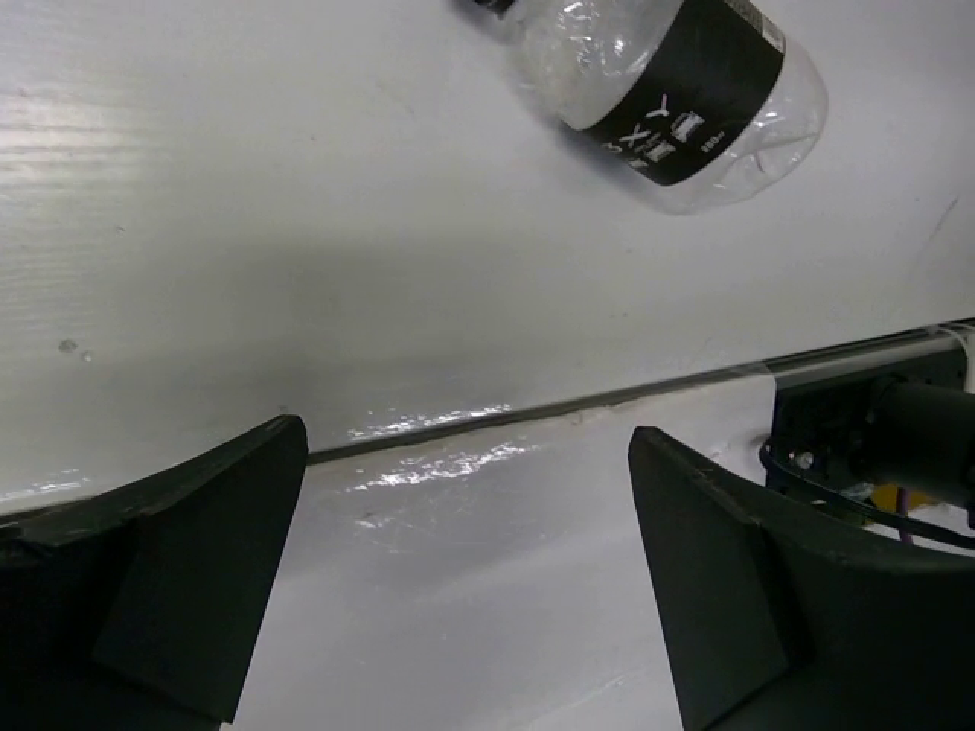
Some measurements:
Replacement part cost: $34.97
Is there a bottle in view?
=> Yes, there is a bottle near the top of the photo.
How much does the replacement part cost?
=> $34.97
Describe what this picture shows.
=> A clear plastic bottle with a black label lies on a shiny pale surface, with two dark gripper fingers reaching in from the bottom corners and some dark equipment with cables at the right.
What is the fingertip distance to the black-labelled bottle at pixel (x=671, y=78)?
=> 5.1 inches
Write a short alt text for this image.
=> Wrist-camera view of dark gripper fingers and a clear plastic bottle on a glossy pale surface.
